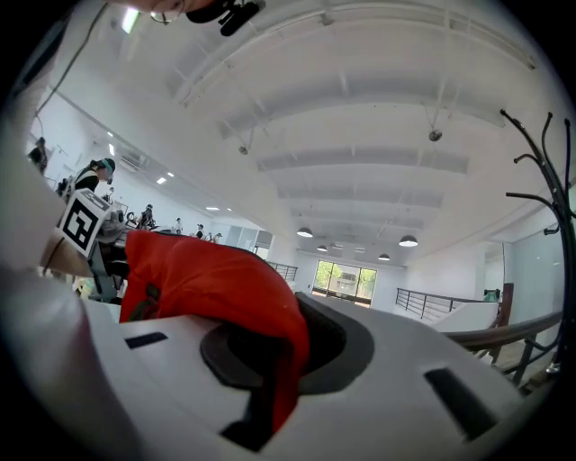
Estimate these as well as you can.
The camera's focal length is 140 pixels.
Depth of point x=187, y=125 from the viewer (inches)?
about 81.8in
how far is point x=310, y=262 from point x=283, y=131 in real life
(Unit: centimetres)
about 674.2cm
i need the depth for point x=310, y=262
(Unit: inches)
about 305.0in
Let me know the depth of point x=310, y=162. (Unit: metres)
about 3.269m
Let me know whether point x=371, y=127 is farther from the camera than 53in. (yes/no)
yes
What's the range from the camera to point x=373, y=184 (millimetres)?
about 3324mm
